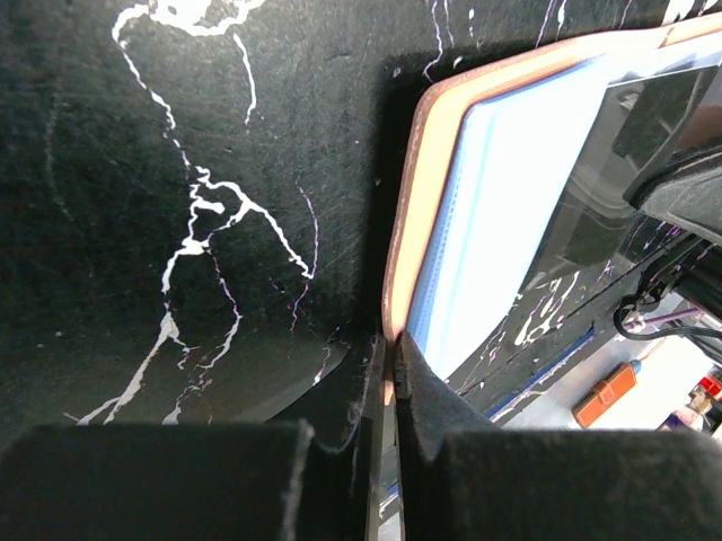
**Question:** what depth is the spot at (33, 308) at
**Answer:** Roughly 7.7 cm

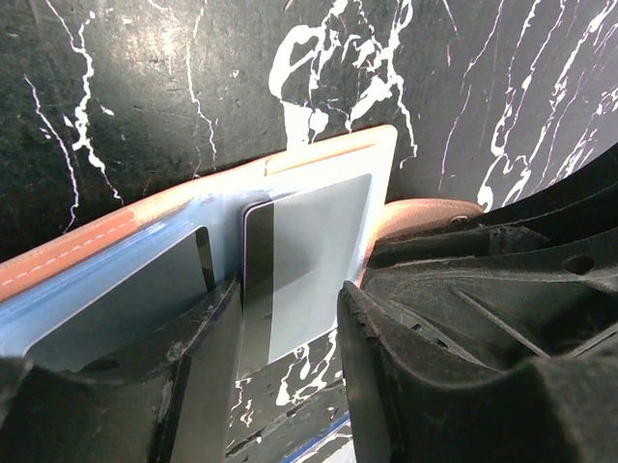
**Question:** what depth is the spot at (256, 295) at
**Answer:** Roughly 14.8 cm

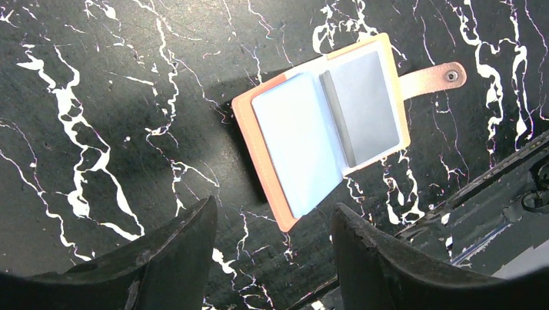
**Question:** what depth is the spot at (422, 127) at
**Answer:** Roughly 31.4 cm

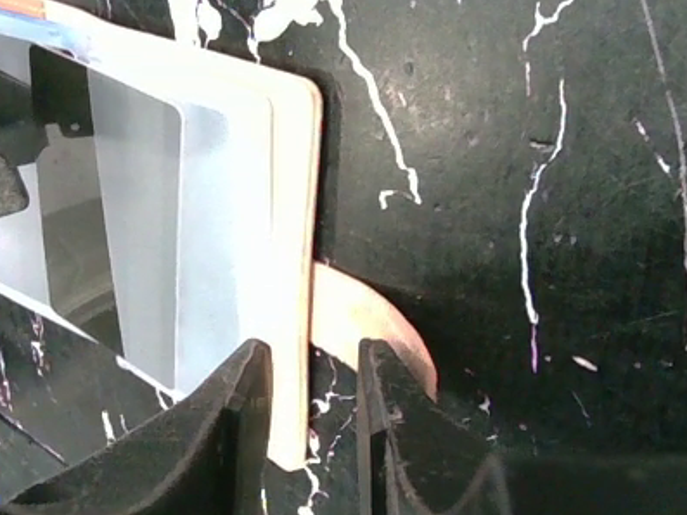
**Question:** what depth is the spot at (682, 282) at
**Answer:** Roughly 11.7 cm

